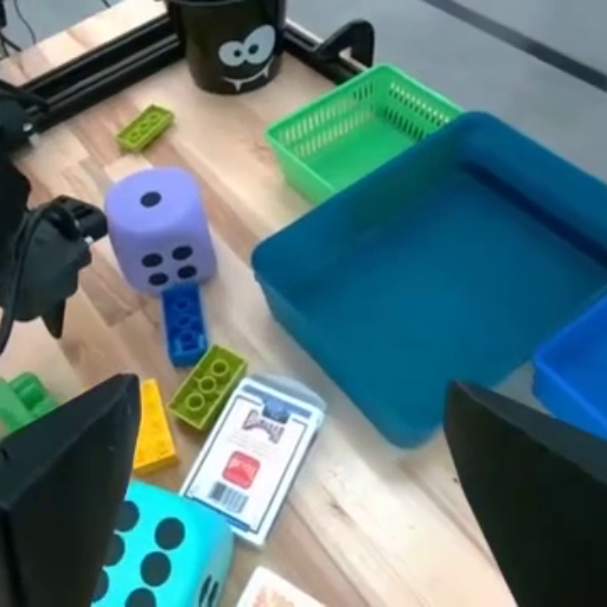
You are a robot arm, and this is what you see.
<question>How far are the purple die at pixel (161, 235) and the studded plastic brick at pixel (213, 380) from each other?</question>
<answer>It's about 4.7 inches.</answer>
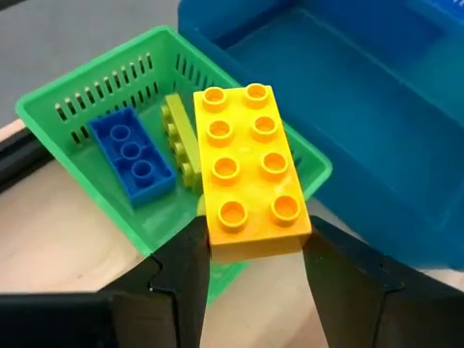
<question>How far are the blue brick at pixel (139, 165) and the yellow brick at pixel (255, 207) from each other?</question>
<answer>It's about 5.0 inches.</answer>
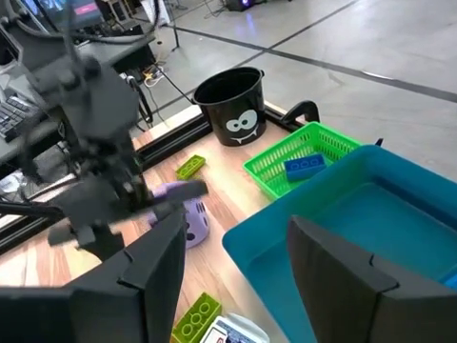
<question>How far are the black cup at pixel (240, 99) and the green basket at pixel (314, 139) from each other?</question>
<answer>It's about 6.2 inches.</answer>
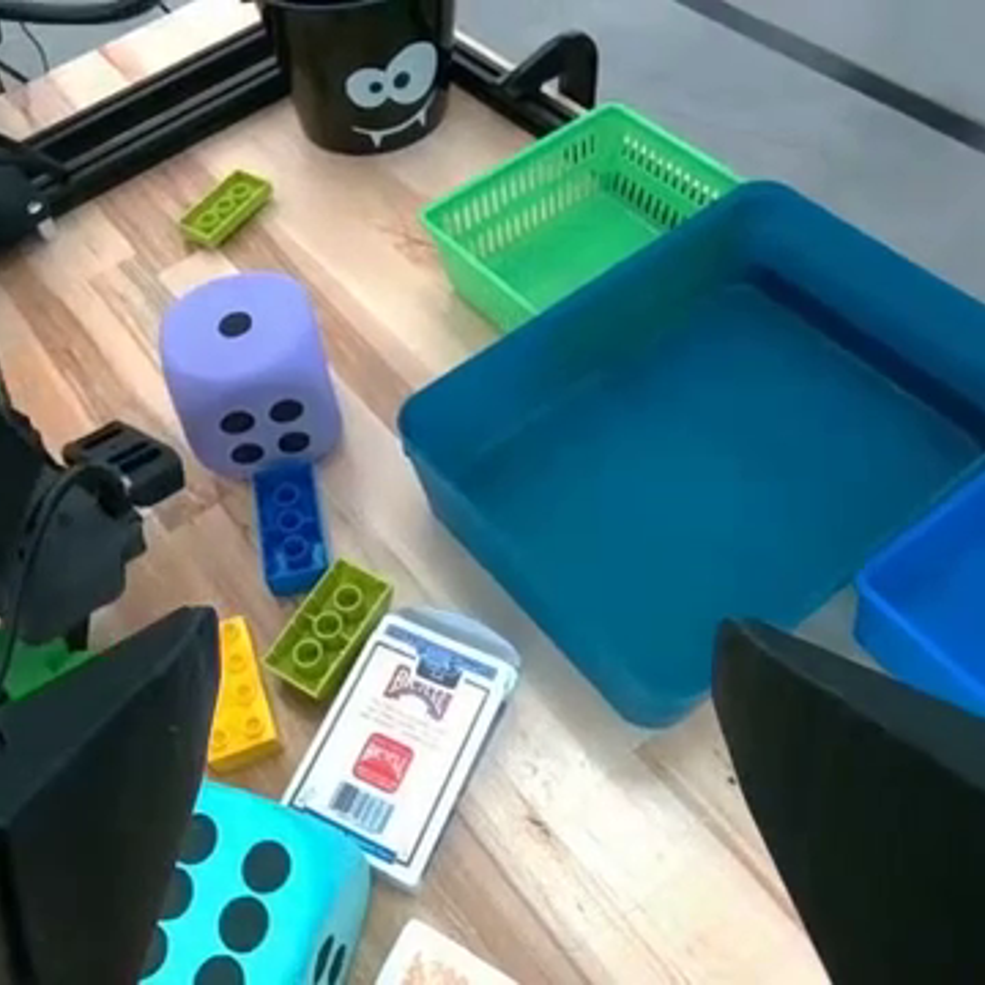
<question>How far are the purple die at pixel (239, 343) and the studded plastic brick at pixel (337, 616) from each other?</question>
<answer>It's about 5.5 inches.</answer>
